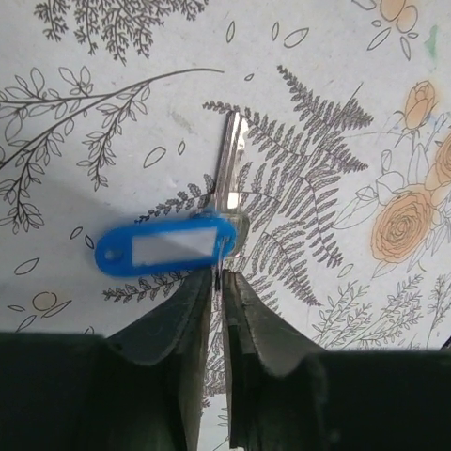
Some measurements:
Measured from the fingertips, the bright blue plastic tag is 2.8 cm away.
